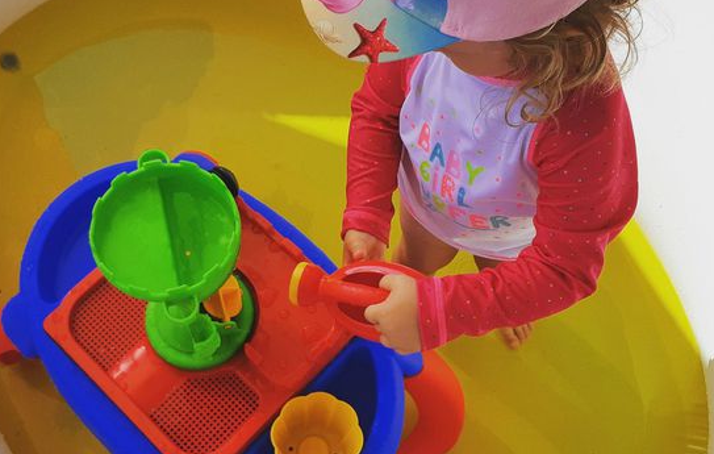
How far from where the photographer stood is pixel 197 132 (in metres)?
1.08

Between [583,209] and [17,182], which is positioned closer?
[583,209]

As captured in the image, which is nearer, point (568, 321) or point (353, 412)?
point (353, 412)

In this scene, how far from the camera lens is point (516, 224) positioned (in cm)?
72

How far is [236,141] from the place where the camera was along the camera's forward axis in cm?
107

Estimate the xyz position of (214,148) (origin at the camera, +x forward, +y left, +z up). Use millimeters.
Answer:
(1069, 198, 110)

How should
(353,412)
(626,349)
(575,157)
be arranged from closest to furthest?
1. (575,157)
2. (353,412)
3. (626,349)

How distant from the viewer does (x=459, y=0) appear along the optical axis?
1.47ft

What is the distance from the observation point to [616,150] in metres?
0.57

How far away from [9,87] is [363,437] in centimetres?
71

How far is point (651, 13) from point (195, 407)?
0.71 m

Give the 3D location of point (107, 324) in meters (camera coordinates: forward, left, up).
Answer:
(0.78, 0.26, -0.10)

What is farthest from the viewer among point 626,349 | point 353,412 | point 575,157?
point 626,349

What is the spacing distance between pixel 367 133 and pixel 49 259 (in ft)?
1.26

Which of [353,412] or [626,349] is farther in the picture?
[626,349]

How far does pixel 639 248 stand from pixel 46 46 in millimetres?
872

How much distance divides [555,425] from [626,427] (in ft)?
0.28

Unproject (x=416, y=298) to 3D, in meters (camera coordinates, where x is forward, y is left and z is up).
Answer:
(0.63, -0.05, -0.06)

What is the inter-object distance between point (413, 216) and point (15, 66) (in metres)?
0.63

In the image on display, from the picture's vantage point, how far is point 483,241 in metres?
0.79

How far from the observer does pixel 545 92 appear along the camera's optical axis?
0.55 meters

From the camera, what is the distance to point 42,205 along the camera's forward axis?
1013 millimetres

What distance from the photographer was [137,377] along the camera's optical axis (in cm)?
76
